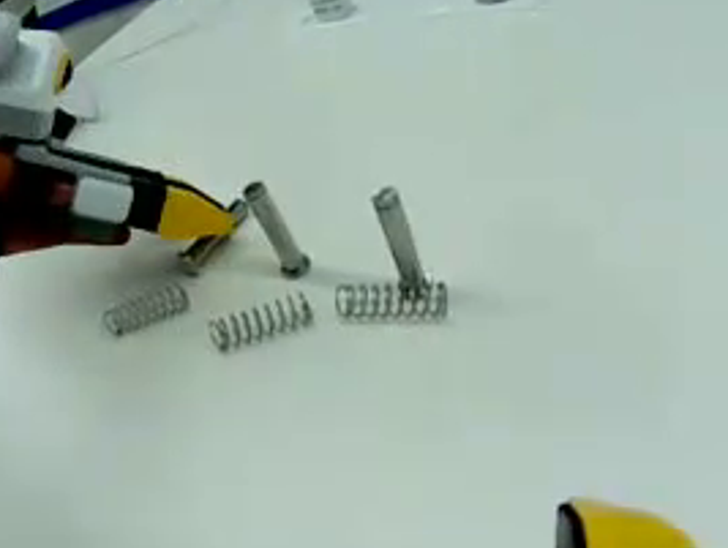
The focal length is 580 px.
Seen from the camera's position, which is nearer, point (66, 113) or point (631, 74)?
point (631, 74)

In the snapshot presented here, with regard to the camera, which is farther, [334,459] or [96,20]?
[96,20]

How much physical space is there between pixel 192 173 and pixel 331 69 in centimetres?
15.2

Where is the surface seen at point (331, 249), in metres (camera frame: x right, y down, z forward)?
(-0.018, -0.013, 0.309)

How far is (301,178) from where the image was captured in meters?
0.37

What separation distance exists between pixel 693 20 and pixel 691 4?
0.114ft

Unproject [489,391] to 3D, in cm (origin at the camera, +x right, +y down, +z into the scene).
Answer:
(5.1, 4.7, 22.4)

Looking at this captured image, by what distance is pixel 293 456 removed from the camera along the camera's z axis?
0.23 m

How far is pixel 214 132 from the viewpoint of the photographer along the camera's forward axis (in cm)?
45.5

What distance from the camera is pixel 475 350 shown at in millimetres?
239

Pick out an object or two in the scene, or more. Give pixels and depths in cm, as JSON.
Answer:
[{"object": "pins", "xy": [279, 233], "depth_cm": 28.6}]

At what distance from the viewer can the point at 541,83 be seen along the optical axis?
361mm

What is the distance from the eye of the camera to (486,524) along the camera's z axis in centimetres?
18.6

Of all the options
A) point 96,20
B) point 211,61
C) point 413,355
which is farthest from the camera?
point 96,20

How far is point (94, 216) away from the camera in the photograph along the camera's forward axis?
283 millimetres

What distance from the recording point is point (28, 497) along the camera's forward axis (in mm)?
243

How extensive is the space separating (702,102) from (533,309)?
188mm

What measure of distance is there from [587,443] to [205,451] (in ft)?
0.53
